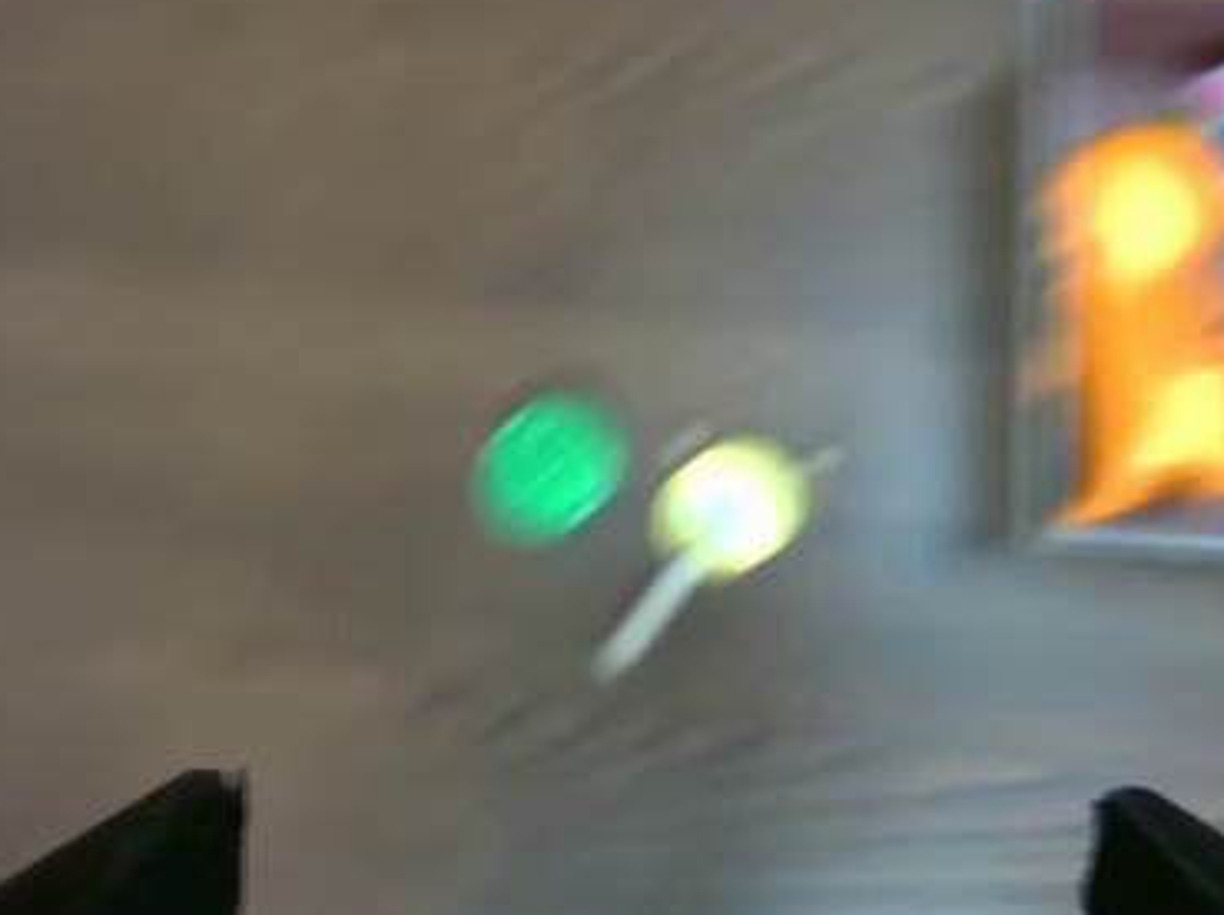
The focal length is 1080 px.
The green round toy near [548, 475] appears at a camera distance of 42.9 centimeters.
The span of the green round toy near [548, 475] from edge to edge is 7.0 centimeters.
